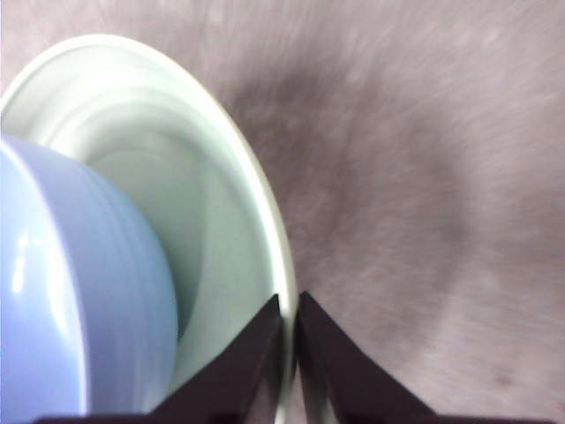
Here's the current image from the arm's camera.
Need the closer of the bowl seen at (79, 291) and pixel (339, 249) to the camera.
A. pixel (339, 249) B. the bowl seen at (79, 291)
B
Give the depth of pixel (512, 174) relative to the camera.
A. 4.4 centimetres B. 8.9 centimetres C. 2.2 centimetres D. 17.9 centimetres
D
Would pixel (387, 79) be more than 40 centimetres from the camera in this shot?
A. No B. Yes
A
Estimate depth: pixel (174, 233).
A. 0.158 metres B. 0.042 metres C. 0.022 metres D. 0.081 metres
A
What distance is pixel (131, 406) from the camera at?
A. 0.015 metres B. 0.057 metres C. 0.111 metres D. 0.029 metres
C
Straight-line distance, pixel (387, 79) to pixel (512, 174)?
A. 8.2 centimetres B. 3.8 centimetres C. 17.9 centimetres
A
